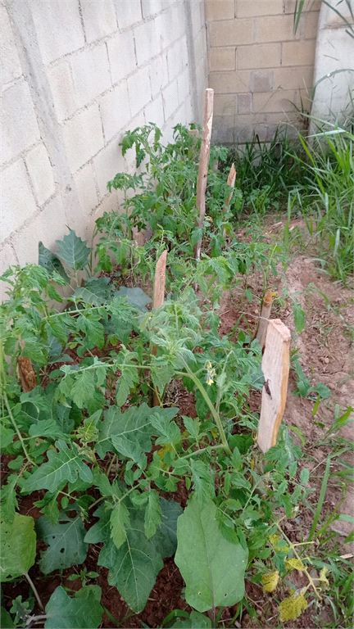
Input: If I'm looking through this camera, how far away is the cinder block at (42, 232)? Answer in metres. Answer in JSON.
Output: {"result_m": 2.160}
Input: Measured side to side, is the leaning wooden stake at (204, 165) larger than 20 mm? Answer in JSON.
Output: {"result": true}
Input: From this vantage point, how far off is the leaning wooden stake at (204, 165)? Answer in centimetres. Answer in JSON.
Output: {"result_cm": 280.7}
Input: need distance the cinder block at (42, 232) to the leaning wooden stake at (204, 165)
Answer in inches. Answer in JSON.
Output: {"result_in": 40.3}
